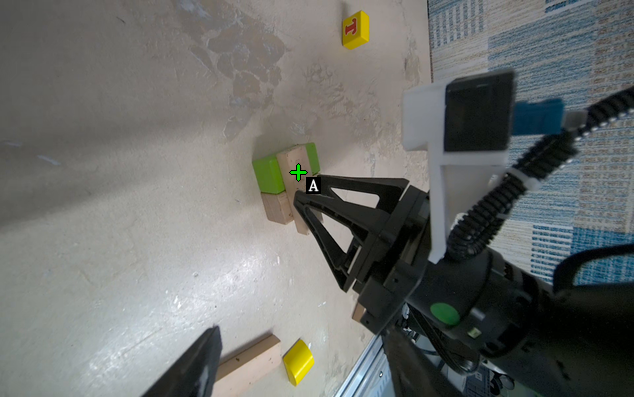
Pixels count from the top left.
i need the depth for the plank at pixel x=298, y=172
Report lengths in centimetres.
19.6 cm.
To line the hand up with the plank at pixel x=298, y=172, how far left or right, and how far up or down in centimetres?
Left: 0.3 cm, up: 1.4 cm.
